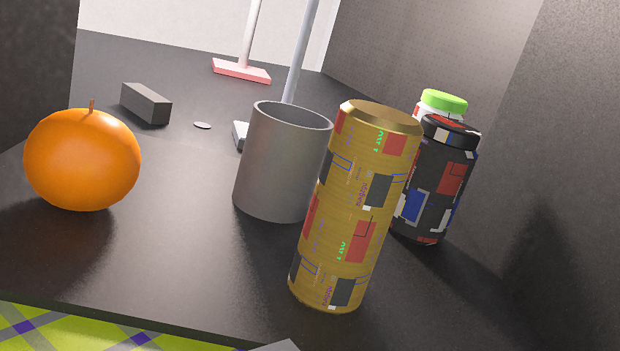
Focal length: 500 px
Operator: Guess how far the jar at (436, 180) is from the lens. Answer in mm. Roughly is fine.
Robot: 440
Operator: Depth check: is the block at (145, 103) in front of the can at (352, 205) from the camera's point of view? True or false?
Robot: False.
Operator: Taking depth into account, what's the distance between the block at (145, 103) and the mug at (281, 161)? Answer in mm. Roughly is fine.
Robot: 263
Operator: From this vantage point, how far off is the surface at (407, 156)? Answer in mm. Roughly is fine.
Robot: 291
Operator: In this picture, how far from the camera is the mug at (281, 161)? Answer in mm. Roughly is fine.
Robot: 408
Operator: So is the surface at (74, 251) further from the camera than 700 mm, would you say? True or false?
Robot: False.
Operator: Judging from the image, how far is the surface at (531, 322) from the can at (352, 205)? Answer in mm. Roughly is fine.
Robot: 201
